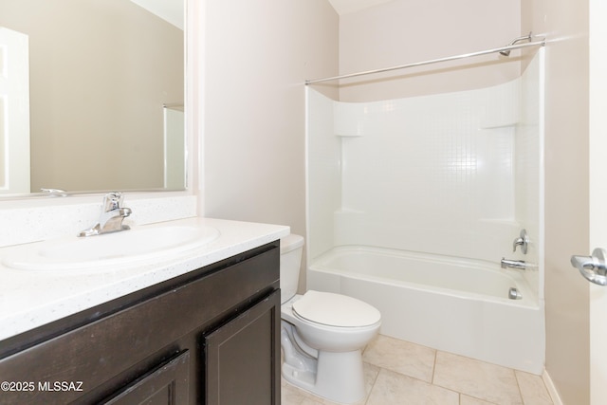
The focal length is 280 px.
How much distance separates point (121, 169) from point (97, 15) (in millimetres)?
558

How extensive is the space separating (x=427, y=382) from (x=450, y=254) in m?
1.15

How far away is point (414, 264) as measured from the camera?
243cm

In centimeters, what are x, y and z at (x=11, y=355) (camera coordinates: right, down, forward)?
(-39, 21, 38)

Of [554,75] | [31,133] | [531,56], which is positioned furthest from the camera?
[531,56]

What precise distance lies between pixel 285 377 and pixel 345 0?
3.02 metres

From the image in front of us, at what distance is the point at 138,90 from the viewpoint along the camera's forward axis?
1156 millimetres

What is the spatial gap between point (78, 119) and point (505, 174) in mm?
2687

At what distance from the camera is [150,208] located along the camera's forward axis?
1.09 m

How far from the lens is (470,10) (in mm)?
2322

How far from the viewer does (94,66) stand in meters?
1.01

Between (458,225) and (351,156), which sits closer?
(458,225)

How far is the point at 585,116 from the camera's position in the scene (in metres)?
1.05

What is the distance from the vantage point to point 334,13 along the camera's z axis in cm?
271

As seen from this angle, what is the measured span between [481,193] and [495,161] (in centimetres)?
27

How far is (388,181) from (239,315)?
2126 mm

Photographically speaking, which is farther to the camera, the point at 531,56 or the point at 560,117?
the point at 531,56

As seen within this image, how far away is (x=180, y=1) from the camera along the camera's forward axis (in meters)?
1.24

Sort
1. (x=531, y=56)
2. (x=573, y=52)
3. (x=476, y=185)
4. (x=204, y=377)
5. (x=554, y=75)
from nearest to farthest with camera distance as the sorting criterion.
1. (x=204, y=377)
2. (x=573, y=52)
3. (x=554, y=75)
4. (x=531, y=56)
5. (x=476, y=185)

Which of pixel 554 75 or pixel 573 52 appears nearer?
pixel 573 52

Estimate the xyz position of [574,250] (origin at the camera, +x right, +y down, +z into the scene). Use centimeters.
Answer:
(112, 20, 116)

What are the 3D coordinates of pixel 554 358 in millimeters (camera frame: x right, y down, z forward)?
(1253, 782, 1406)

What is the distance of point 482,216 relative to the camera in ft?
7.48
